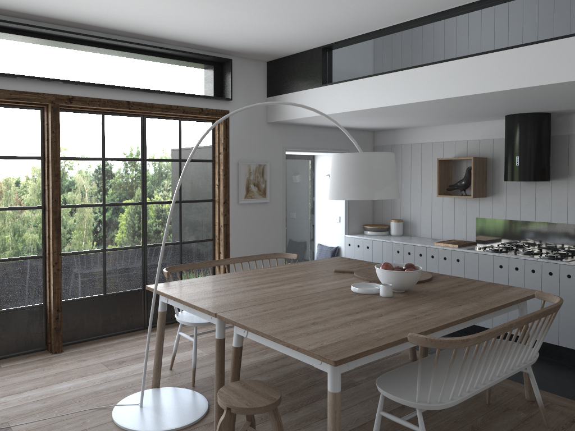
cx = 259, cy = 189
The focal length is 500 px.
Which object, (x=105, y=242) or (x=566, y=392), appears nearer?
(x=566, y=392)

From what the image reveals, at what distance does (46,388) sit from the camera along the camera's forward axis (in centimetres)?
362

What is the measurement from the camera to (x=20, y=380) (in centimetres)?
376

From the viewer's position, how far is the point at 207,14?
4.01 meters

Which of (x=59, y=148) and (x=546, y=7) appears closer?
(x=546, y=7)

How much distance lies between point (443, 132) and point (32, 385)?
5.06m

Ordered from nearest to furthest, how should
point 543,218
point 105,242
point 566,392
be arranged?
point 566,392
point 105,242
point 543,218

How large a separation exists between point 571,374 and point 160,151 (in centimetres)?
422

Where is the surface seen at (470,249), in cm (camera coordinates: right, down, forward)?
(223, 64, 523)

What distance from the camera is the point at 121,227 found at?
4808mm

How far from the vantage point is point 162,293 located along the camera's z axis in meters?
3.39

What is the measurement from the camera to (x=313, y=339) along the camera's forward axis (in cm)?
241

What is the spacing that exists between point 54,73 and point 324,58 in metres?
2.56

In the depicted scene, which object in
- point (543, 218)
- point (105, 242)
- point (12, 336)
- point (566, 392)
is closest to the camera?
point (566, 392)

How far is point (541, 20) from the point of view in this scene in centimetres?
343

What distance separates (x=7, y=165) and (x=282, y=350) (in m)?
2.97

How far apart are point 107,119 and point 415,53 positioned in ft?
9.36

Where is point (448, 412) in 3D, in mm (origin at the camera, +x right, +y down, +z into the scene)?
(1239, 1455, 3222)

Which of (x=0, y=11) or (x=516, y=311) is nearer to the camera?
(x=0, y=11)

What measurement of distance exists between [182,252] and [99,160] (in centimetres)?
130

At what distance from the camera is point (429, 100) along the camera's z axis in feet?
13.3

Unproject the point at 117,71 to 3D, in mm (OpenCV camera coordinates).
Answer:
(-1352, -1121, 4736)

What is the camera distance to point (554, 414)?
319cm
